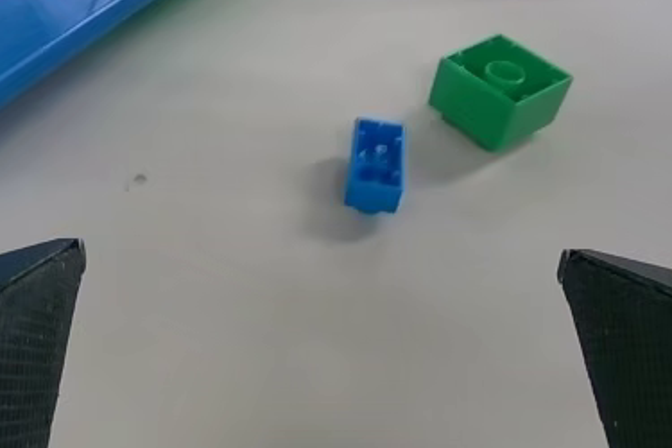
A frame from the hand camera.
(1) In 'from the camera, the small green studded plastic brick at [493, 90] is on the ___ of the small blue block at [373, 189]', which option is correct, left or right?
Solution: Right.
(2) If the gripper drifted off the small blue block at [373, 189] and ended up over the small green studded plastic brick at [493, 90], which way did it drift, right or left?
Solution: Right.
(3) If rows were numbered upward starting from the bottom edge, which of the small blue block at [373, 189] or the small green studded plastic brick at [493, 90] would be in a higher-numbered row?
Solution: The small green studded plastic brick.
